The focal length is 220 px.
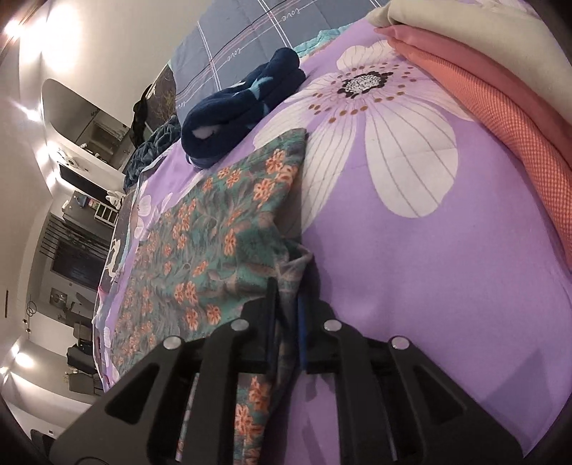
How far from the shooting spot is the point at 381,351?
6.3 cm

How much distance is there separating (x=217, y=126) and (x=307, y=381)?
27.0 cm

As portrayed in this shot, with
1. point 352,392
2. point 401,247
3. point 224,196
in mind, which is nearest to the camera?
point 352,392

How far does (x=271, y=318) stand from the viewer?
8.3 centimetres

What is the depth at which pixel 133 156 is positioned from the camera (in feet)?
3.457

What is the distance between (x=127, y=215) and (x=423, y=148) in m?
1.049

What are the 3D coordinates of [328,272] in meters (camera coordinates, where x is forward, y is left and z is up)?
(0.098, -0.019, -0.021)

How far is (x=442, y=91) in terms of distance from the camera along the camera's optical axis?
0.324ft

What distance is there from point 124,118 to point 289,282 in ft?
6.945

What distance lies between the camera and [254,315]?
8.4 cm

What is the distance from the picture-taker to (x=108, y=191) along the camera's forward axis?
8.039 feet

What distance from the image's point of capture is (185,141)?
24.8 cm

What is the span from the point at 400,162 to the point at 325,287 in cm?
7.0

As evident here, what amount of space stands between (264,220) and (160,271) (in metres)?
0.200

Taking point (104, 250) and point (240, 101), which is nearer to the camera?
point (240, 101)

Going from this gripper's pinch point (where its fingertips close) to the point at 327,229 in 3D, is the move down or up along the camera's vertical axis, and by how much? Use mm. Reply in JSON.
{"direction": "up", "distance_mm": 36}

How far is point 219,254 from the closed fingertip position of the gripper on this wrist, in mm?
54

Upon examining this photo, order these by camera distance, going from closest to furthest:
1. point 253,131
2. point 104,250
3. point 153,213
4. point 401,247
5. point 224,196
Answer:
point 401,247 < point 224,196 < point 253,131 < point 153,213 < point 104,250

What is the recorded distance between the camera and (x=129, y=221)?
70.8 cm

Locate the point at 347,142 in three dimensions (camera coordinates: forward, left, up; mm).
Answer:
(123, -37, 51)

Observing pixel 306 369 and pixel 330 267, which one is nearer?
pixel 306 369

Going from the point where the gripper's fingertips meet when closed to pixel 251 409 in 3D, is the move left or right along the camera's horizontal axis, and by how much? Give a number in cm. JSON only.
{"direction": "left", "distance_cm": 1.8}

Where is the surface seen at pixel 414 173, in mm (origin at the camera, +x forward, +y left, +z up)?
(88, -60, 25)

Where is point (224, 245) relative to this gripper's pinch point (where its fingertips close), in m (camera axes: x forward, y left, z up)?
(0.016, 0.043, 0.024)

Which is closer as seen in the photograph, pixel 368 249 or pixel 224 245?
pixel 368 249

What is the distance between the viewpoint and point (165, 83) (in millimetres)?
854

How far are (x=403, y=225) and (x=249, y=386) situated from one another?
0.342 ft
